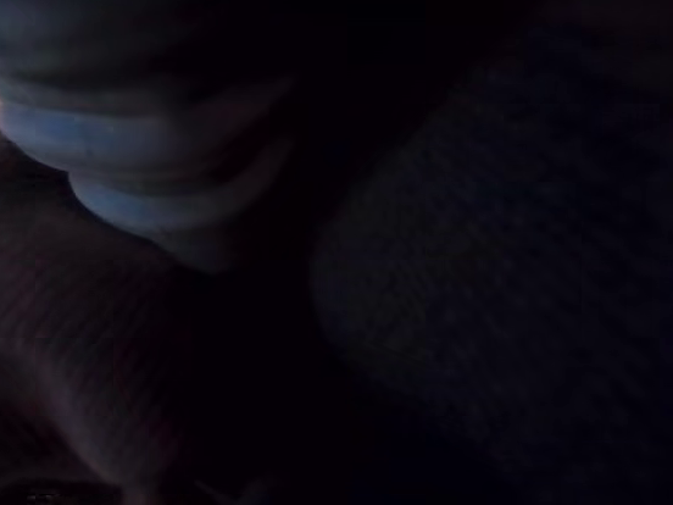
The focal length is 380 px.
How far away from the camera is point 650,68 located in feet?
0.202

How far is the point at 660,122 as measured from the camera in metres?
0.061

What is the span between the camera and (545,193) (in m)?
0.068

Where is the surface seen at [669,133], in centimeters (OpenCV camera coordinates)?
(5.2, -1.8, 6.0)

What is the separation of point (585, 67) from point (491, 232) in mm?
31

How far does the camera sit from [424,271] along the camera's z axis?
0.074 meters

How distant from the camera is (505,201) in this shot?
0.070 m

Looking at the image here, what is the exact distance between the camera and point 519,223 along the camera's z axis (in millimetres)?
69

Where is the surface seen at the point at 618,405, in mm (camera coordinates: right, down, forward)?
(47, 25, 64)

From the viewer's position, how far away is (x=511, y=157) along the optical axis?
0.070 meters

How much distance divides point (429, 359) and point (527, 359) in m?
0.017

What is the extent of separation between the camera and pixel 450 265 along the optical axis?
2.85 inches

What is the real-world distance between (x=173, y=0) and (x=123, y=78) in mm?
15

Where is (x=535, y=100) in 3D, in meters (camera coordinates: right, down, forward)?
(0.035, -0.027, 0.069)

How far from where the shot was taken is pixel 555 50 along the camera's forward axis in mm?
68

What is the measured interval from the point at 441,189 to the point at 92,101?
6.6 centimetres

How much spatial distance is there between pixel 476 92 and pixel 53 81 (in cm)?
7.6
